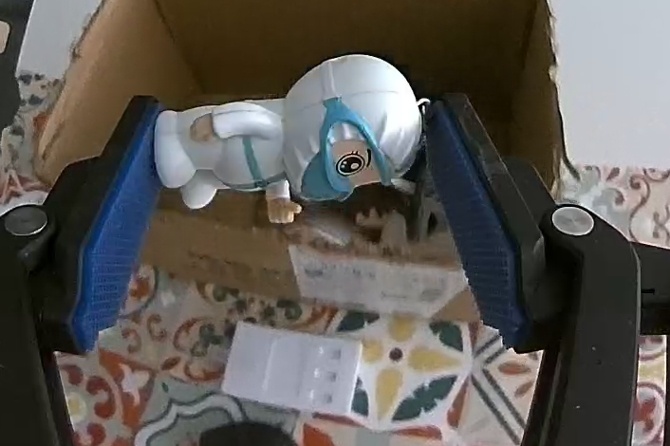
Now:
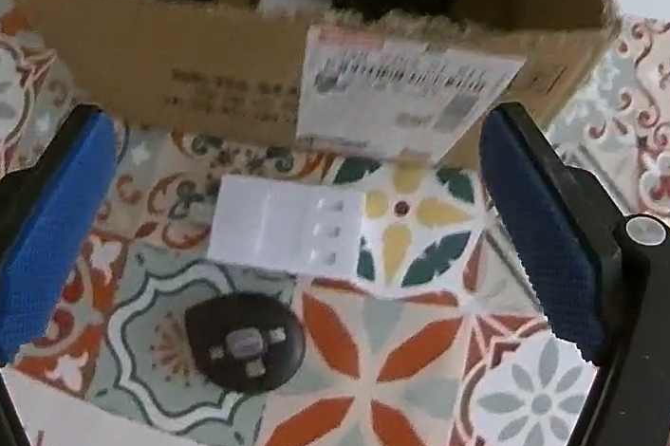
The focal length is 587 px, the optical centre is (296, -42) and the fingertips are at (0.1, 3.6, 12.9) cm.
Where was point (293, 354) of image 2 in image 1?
out of view
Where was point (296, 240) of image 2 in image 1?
[298, 381]
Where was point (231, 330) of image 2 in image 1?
out of view
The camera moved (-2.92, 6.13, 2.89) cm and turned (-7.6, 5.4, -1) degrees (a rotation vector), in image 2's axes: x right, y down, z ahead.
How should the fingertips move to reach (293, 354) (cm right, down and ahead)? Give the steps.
Match in image 1: out of view, so can't triangulate
Depth by eye ≈ 22.7 cm
Right of the camera ≈ -0.1 cm
Down from the camera ≈ 18.4 cm
From the fingertips = (right, down, depth) - fingertips = (-0.1, 18.4, 22.7) - (0.1, 3.6, 12.9) = (-0.2, 14.8, 9.8) cm
Between the fingers? no
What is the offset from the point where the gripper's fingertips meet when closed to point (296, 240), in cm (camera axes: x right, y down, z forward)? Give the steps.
Match in image 1: (298, 381)
Lens distortion: noticeable, but triangulation still works here
Corrected for the turn = (298, 381) rotated by (7.6, -5.4, 1) degrees = (238, 273)
Shift in x = 238 - 296 = -58 px
Pixels from centre = 238 - 296 = -58 px
Depth = (focal length × move right - pixels from centre × move ahead) / shift = (587 × (-2.92) - (-58) × 2.89) / (-58) = (-1714.04 - (-167.62)) / (-58) = -1546.42 / (-58) = 26.7 cm
Right of the camera ≈ 0.0 cm
Down from the camera ≈ 14.0 cm
From the fingertips = (right, down, depth) - fingertips = (0.0, 14.0, 26.7) - (0.1, 3.6, 12.9) = (-0.1, 10.4, 13.8) cm
Between the fingers? no
